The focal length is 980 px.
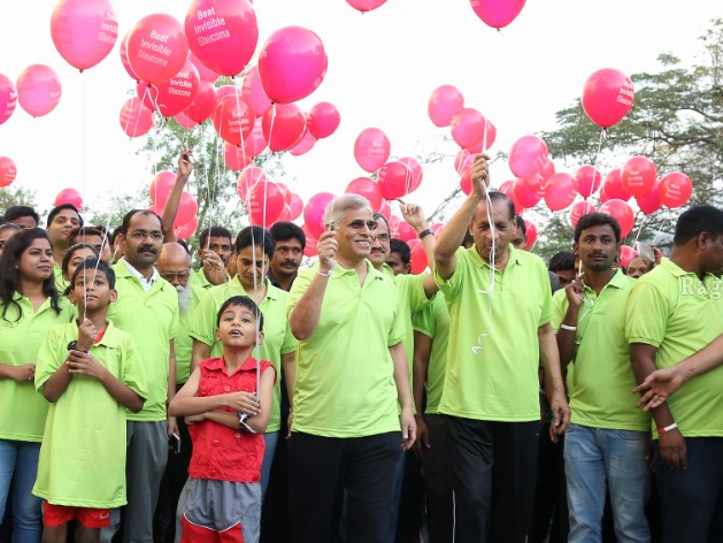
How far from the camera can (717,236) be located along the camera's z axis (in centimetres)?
478

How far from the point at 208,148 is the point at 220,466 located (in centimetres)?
1473

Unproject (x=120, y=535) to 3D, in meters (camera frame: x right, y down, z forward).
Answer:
(-1.32, 1.44, 5.31)

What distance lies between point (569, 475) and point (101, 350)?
2.45m

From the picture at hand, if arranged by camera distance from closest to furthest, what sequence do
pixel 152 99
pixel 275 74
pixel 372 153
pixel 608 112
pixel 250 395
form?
pixel 250 395, pixel 275 74, pixel 152 99, pixel 608 112, pixel 372 153

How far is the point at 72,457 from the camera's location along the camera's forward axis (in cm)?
433

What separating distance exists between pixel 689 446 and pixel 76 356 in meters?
2.84

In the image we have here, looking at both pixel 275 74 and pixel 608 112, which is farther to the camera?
pixel 608 112

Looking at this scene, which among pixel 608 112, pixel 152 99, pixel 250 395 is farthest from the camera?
pixel 608 112

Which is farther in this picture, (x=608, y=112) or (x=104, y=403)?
(x=608, y=112)

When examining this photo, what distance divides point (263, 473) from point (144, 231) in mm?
1405

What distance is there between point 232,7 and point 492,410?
2433 mm

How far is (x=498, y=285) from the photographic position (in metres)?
4.79

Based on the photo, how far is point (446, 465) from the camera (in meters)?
4.99

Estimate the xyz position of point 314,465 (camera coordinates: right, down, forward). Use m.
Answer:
(-0.21, 0.86, 4.40)

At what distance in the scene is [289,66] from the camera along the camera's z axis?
5079mm

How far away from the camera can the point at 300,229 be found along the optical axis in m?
5.72

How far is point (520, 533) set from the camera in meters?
4.74

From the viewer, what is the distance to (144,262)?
5050mm

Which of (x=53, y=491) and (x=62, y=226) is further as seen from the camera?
(x=62, y=226)

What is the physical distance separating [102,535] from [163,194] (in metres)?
3.57

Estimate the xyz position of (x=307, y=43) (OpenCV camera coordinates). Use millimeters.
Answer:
(-283, -1191, 5095)

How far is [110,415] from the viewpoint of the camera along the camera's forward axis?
14.6 feet
